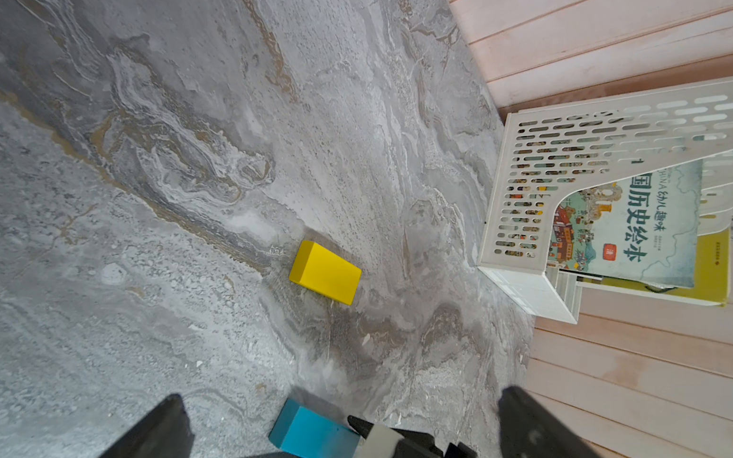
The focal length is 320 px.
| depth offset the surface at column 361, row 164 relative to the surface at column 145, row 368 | 0.120 m. |
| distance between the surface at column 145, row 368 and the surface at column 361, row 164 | 0.207 m. |
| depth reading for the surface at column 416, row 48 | 0.335 m. |
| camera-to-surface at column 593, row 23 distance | 0.400 m. |
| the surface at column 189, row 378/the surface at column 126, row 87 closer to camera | The surface at column 126, row 87. |
